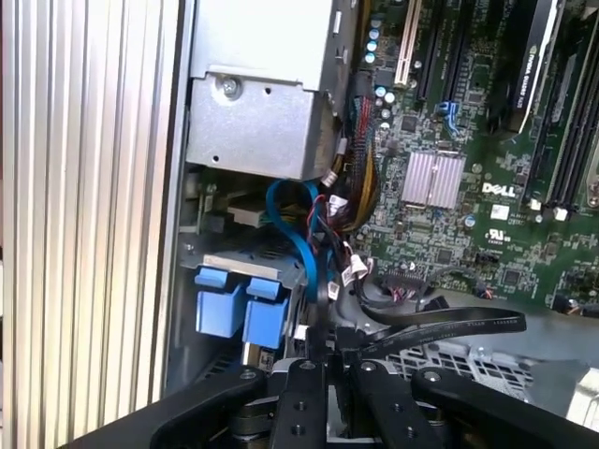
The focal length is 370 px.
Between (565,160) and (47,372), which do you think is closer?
(565,160)

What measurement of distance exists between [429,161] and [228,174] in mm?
167

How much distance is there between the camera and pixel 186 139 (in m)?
0.193

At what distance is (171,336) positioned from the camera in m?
0.225

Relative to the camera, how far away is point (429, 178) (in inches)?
11.94

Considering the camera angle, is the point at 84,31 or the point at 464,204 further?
the point at 84,31

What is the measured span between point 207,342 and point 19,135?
1.060 feet

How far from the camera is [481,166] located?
0.984 feet

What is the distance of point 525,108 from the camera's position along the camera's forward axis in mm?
225

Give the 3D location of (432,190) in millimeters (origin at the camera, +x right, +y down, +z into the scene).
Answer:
(109, -32, 304)

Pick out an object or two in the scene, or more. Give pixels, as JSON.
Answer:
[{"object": "thin blue wire", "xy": [305, 248]}, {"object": "flat black wire", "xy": [448, 326]}]

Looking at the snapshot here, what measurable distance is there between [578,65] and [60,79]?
463mm

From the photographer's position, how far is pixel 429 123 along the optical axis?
0.994 ft

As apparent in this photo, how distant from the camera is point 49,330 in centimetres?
42.9

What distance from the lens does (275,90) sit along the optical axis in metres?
0.180

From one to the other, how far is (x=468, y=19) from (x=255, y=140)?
0.713 feet

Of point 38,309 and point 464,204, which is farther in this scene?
point 38,309

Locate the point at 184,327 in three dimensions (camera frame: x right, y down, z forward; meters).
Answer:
(-0.076, 0.065, 0.243)
